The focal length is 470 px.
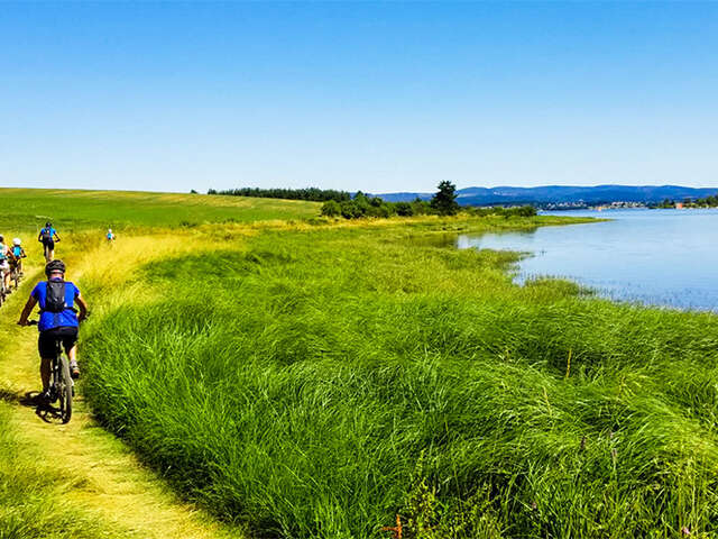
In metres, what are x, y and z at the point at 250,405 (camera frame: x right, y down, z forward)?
(-1.25, 1.57, 5.42)

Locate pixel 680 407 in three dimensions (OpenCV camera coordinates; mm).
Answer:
(3789, 1620, 5547)

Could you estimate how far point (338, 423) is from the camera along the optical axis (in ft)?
17.0

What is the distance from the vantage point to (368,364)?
22.9ft

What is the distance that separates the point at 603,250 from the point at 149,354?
40472 mm

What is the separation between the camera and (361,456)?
14.6 ft

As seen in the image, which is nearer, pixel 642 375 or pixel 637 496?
pixel 637 496

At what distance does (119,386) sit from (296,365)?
7.93ft

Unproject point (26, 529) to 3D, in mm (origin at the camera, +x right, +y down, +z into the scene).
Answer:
(-2594, 2025, 3670)

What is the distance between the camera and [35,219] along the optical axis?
194 ft

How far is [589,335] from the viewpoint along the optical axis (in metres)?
8.54

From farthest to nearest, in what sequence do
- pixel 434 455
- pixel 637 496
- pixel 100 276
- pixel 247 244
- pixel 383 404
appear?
pixel 247 244 > pixel 100 276 > pixel 383 404 > pixel 434 455 > pixel 637 496

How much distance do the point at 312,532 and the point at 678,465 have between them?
3080 millimetres

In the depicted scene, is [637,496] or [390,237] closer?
[637,496]

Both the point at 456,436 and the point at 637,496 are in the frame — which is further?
the point at 456,436

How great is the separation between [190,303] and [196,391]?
4360 millimetres

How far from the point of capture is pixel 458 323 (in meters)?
9.12

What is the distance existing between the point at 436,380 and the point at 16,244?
15900 millimetres

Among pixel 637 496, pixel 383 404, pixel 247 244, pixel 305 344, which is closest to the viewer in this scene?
pixel 637 496

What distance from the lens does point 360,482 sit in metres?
4.19

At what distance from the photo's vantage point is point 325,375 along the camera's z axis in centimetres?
647

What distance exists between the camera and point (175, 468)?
5.16 m

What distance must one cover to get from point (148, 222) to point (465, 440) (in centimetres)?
7264
